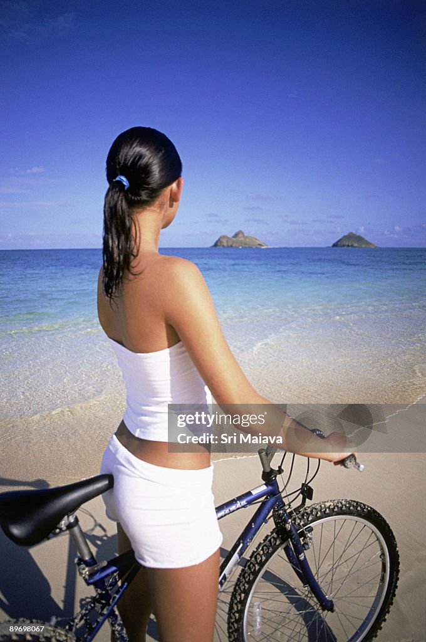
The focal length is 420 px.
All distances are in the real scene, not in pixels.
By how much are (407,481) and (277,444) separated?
302 centimetres

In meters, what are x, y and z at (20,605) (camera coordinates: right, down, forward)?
(-1.23, 1.82, 2.67)

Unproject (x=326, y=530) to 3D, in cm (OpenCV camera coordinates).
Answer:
(88, 163, 325)

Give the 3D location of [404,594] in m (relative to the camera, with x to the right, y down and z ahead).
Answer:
(1.24, 1.77, 2.70)

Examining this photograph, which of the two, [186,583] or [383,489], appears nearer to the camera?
[186,583]

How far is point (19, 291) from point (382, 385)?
19.0m

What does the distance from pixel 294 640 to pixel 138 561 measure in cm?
164

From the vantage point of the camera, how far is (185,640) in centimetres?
141

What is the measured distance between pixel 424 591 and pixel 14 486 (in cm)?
353

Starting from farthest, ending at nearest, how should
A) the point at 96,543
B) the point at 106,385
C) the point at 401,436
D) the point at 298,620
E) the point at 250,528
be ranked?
the point at 106,385
the point at 401,436
the point at 96,543
the point at 298,620
the point at 250,528

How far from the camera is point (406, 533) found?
3240 mm

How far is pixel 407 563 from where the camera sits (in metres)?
2.96

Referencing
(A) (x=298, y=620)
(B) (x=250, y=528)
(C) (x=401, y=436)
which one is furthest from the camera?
(C) (x=401, y=436)

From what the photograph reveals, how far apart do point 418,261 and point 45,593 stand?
6110 cm

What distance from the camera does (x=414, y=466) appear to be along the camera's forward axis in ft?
13.6

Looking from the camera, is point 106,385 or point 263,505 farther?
point 106,385

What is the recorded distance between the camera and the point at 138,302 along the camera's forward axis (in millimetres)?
1247

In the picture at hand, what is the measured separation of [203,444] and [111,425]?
423cm

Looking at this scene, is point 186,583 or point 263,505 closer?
point 186,583

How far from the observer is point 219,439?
16.7 feet

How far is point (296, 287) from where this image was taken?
24875 millimetres

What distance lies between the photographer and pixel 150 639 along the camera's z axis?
8.14ft

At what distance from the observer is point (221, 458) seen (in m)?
4.43
